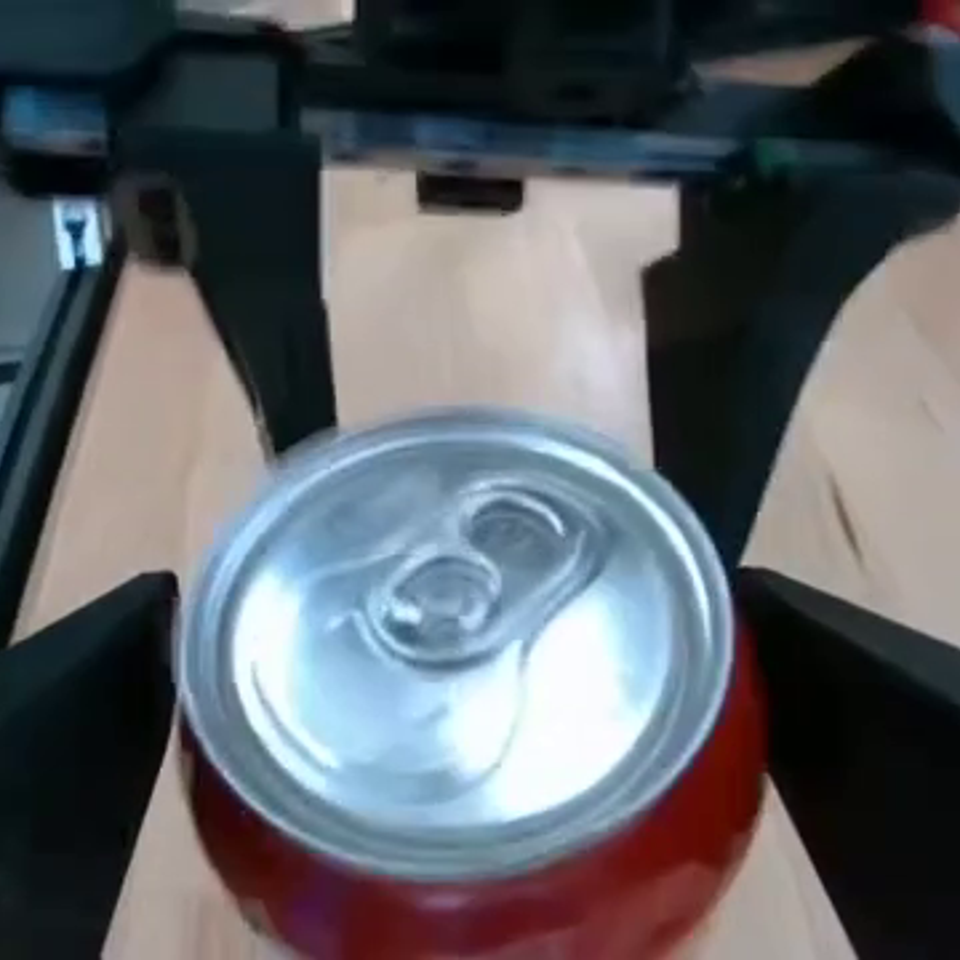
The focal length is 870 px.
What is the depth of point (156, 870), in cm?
19.5
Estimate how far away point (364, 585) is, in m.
0.09
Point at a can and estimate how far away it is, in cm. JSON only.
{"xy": [470, 718], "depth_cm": 7.6}
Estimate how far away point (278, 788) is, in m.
0.07
